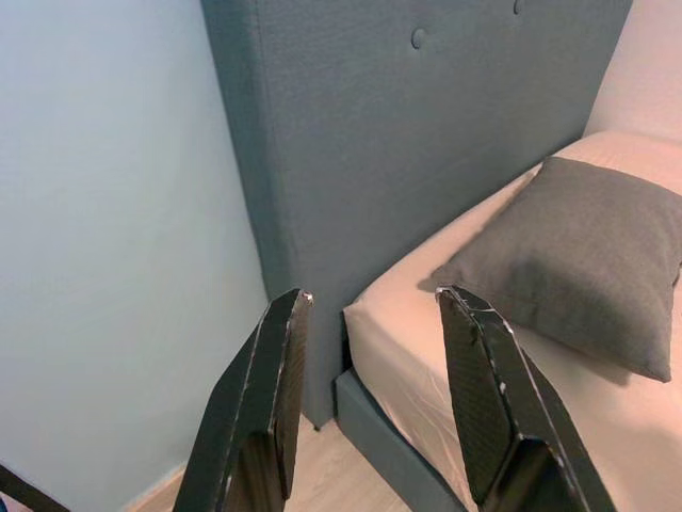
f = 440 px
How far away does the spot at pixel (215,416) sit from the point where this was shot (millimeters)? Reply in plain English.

That's 69 millimeters.

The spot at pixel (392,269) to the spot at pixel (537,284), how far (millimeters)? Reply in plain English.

Roughly 234 millimeters.

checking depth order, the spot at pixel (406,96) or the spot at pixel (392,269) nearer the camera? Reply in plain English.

The spot at pixel (406,96), by the look of it.

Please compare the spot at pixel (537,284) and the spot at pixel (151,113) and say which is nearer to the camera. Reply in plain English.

Pretty sure it's the spot at pixel (151,113).

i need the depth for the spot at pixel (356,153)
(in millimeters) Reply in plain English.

529 millimeters, roughly.

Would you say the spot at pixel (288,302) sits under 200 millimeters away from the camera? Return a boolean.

True

